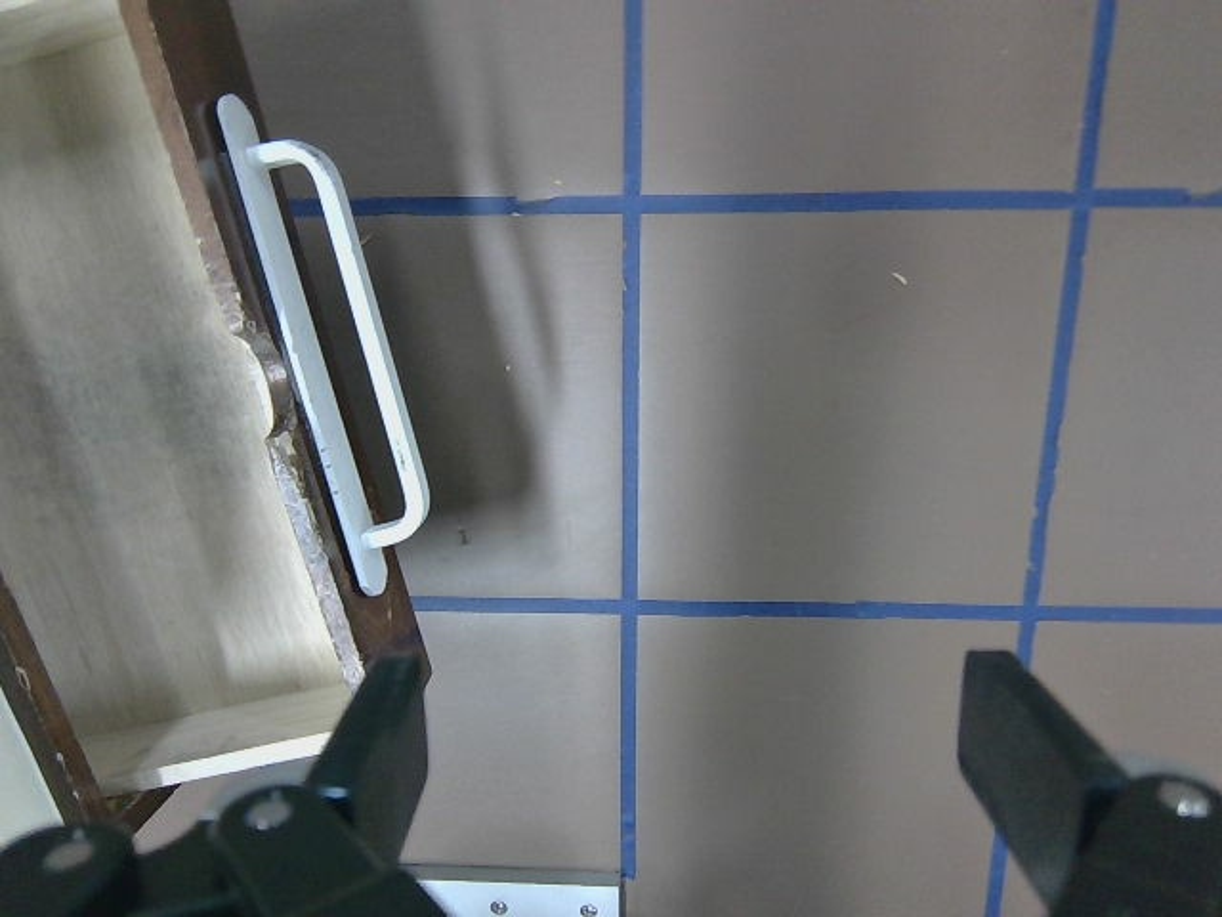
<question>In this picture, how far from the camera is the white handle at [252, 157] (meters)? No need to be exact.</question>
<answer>0.34 m.</answer>
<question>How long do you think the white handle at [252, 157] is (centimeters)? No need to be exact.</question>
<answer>16 cm.</answer>
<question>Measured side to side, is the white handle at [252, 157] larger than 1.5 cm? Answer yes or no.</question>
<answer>Yes.</answer>
